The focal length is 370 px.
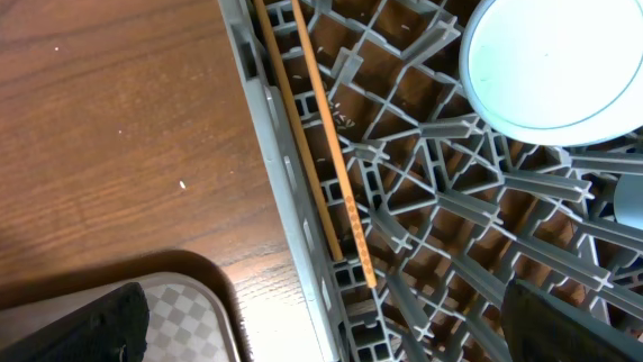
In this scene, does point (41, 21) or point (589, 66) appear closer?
point (589, 66)

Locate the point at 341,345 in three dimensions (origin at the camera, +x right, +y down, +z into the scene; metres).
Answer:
(0.012, 0.100, 0.221)

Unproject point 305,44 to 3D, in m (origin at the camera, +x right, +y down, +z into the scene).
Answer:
(-0.012, -0.097, 0.257)

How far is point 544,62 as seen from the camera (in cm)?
19.3

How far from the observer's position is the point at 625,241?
0.826 ft

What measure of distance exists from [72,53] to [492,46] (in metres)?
0.30

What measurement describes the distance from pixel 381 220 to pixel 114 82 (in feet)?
0.76

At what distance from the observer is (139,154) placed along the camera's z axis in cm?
28.6

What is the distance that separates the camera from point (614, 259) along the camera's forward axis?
0.29m

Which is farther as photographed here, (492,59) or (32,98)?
(32,98)

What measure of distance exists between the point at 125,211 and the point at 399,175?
0.719 ft

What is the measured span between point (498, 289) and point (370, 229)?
9.4 centimetres

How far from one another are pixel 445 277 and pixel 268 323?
0.15m

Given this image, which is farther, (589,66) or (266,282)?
(266,282)

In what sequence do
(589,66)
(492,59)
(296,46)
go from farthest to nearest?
(296,46) > (492,59) > (589,66)

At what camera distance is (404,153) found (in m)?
0.28

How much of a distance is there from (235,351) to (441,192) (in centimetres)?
21.0

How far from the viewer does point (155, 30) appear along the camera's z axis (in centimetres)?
27.6

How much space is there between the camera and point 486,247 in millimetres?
297

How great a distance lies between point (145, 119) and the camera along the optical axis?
0.928 ft

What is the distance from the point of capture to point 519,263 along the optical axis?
29.6 centimetres

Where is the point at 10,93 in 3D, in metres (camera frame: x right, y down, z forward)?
(-0.242, -0.068, 0.277)

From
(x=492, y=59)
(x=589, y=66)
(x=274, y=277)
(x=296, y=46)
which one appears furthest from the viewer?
(x=274, y=277)
